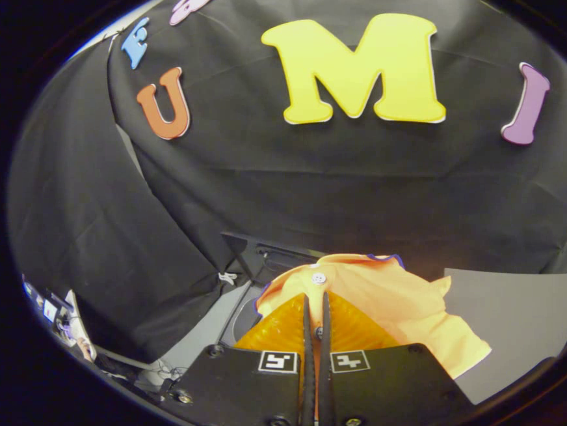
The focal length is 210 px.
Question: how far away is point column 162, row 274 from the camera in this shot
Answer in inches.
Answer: 41.6 in

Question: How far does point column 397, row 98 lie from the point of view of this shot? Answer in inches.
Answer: 12.6 in

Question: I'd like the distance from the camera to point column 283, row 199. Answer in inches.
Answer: 28.2 in

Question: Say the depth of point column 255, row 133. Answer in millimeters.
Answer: 547 mm

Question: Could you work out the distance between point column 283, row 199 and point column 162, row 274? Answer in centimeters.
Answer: 94.9 cm

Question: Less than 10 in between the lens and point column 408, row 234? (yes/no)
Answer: No

